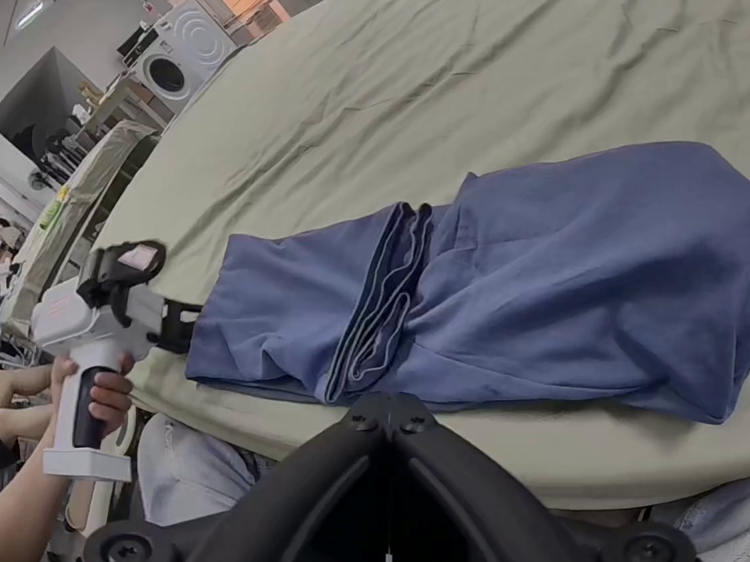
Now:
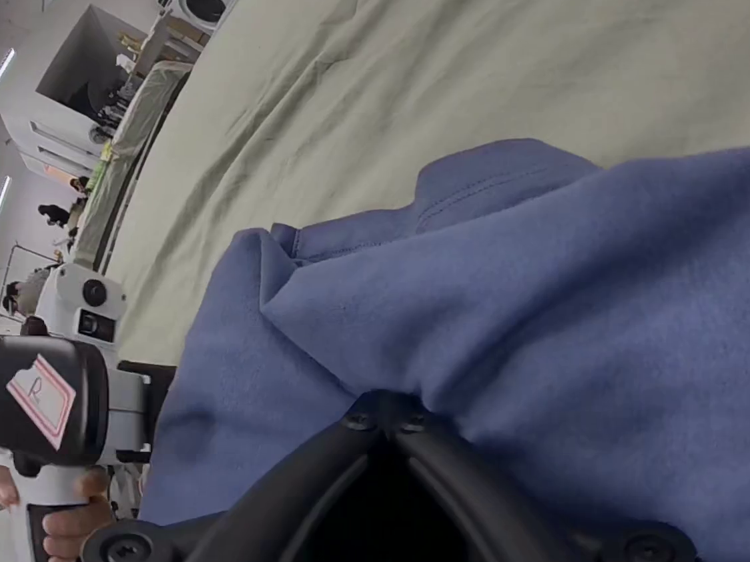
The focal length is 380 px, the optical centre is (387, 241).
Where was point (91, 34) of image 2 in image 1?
[47, 76]
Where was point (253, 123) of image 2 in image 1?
[252, 176]
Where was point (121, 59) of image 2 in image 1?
[77, 109]
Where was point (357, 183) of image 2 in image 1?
[323, 202]
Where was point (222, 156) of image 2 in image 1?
[227, 194]
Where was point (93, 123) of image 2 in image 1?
[34, 167]
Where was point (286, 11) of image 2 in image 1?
[268, 106]
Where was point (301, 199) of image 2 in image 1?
[292, 212]
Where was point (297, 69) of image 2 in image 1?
[284, 148]
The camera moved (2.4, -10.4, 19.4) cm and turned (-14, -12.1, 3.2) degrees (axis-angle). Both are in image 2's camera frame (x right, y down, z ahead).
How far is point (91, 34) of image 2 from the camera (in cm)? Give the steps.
Same point in image 1: (47, 76)
Lens distortion: too large to triangulate
Depth by eye ≈ 471.2 cm
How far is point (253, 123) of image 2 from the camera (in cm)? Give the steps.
Same point in image 1: (252, 176)
Lens distortion: too large to triangulate
Depth by eye ≈ 29.4 cm
